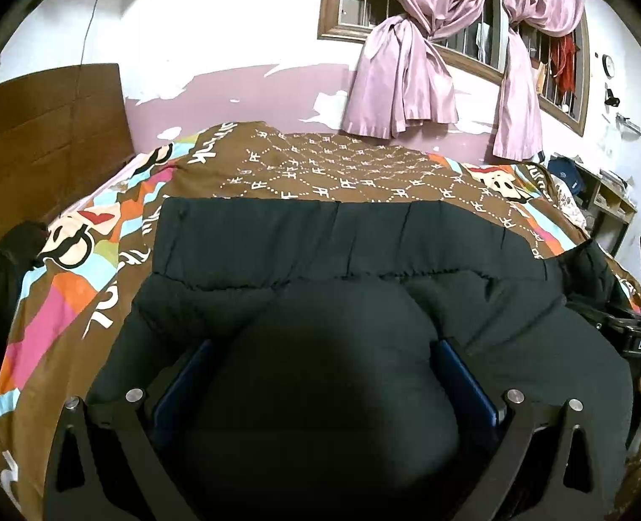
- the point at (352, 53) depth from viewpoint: 74.2 cm
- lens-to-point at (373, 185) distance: 49.3 cm
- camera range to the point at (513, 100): 76.5 cm
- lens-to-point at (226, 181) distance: 46.8 cm
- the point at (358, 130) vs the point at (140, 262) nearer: The point at (140, 262)
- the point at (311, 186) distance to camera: 43.0 cm
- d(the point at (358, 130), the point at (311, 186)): 61.9 cm
